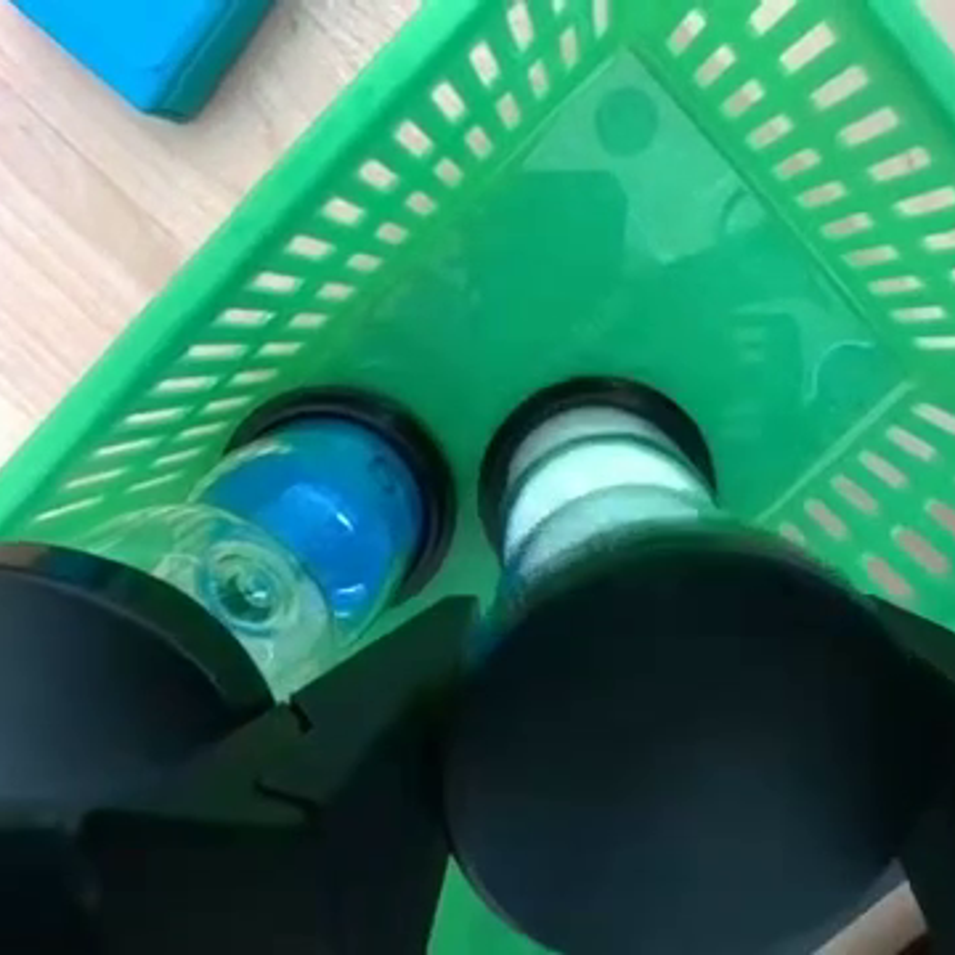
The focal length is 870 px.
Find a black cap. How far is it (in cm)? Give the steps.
Location: (680, 818)
Edges: (449, 741), (903, 741)
Size in the image = 903 - 449 = 454 px
True size ≈ 4.0 cm
Distance from the camera = focal length * true size / size in the image = 870 * 4.0 / 454 = 7.7 cm
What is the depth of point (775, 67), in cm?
13.4
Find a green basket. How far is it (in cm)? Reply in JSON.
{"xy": [704, 197], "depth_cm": 16.5}
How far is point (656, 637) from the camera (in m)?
0.073
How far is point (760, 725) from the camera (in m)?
0.074
